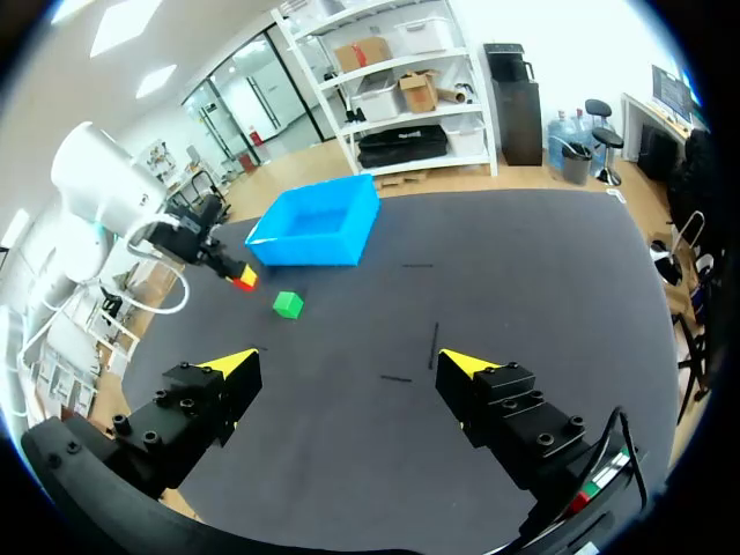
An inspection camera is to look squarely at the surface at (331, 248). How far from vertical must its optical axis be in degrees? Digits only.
88
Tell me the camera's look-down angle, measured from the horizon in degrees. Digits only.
47
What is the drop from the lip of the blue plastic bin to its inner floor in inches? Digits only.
2.8
